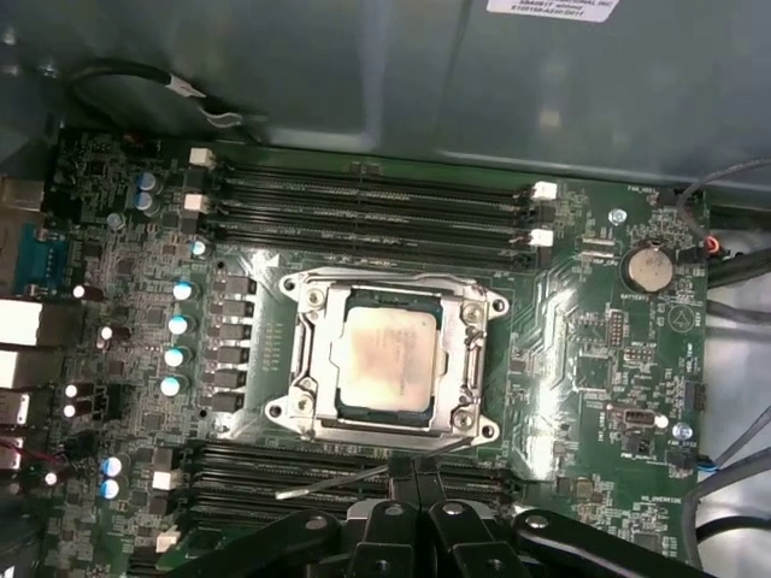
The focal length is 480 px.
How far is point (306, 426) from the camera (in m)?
0.21
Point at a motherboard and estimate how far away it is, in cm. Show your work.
Pixel: (304, 316)
Endpoints: (60, 354), (702, 354)
Size in the image = 702 - 60 = 642 px
Physical size ≈ 28.9 cm
Depth = focal length × physical size / size in the image = 480 × 28.9 / 642 = 21.6 cm
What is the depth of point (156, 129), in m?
0.21
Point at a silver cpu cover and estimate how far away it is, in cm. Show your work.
Pixel: (387, 370)
Endpoints: (295, 351), (482, 365)
Size in the image = √((482 - 295)² + (365 - 351)²) = 188 px
Physical size ≈ 8.2 cm
Depth = focal length × physical size / size in the image = 480 × 8.2 / 188 = 20.9 cm
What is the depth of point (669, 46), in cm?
12.5
